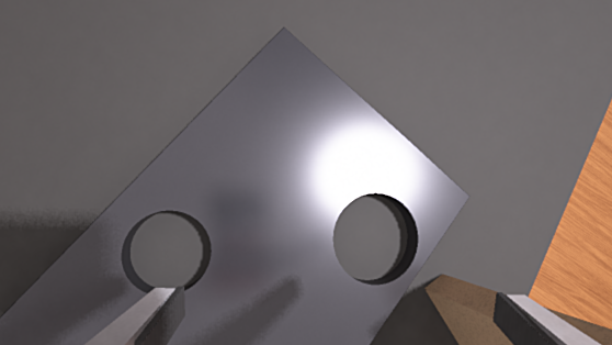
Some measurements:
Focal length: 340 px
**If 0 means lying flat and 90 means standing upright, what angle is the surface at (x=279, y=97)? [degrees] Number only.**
0

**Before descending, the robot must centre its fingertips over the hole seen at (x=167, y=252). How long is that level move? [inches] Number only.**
2.5

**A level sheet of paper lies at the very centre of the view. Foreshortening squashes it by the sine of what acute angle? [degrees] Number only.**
78

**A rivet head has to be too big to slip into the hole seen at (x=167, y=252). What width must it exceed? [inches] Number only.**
1.7

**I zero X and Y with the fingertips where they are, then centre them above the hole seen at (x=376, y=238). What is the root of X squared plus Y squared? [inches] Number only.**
2.0

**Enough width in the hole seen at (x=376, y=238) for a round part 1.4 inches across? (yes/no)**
Yes

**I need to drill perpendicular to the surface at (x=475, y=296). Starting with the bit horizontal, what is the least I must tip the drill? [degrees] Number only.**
0

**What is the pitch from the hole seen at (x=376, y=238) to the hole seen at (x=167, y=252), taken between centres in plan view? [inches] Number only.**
4.4

